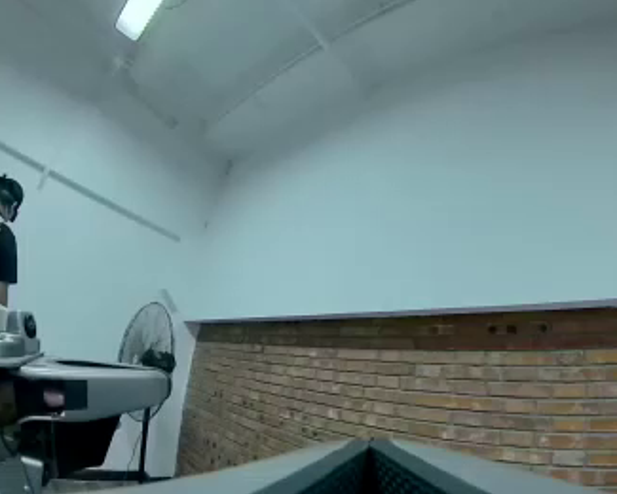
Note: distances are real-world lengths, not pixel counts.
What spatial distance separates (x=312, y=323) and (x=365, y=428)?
67.6 centimetres

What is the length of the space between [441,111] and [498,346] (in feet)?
4.534

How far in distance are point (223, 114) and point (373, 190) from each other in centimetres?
190.9

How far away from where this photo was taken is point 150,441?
6.412 ft

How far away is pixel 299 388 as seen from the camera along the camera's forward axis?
1.483 m

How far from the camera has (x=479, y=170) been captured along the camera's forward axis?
120.3cm

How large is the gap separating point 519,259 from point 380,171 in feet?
3.127

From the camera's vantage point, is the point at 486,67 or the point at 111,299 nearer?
the point at 486,67

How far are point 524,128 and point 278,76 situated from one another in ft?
6.263

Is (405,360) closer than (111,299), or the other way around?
(405,360)

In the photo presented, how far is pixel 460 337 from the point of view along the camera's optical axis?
40.72 inches

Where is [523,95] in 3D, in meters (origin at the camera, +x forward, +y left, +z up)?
(1.225, -1.096, 0.871)

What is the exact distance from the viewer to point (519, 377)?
0.803 meters

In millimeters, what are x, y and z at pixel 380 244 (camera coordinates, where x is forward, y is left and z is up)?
(1387, -351, 19)

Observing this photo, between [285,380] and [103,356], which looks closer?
[285,380]

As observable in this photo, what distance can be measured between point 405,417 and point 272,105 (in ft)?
8.591

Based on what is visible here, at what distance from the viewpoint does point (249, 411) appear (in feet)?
5.435

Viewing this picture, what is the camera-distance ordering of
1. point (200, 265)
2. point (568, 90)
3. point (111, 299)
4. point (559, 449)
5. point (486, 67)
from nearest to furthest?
point (559, 449) → point (568, 90) → point (486, 67) → point (111, 299) → point (200, 265)

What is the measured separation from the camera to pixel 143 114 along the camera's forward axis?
8.982 ft

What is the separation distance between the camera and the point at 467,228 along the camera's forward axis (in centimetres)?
110.6

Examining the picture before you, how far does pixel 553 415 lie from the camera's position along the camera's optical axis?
656mm

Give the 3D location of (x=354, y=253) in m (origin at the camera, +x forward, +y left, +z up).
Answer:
(1.476, -0.233, -0.032)

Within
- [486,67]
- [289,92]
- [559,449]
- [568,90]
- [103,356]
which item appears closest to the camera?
[559,449]
